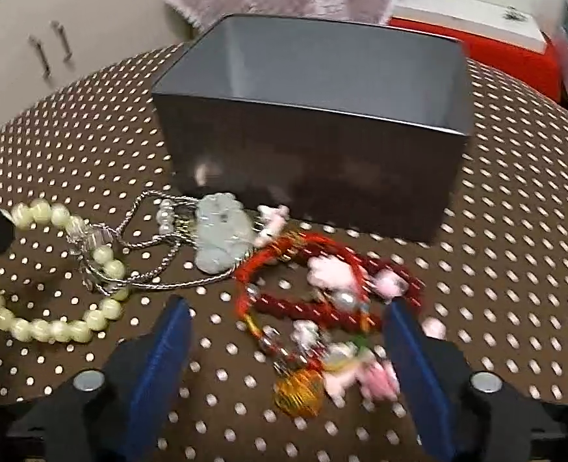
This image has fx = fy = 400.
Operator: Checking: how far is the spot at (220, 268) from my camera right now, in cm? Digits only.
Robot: 18.5
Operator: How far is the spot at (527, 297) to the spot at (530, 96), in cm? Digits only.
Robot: 19.5
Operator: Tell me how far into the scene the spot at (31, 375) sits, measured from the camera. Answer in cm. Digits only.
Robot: 15.2
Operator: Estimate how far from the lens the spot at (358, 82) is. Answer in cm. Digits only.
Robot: 16.5
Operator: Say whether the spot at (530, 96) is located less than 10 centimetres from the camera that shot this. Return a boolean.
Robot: False
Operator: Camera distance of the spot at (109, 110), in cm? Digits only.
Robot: 28.1
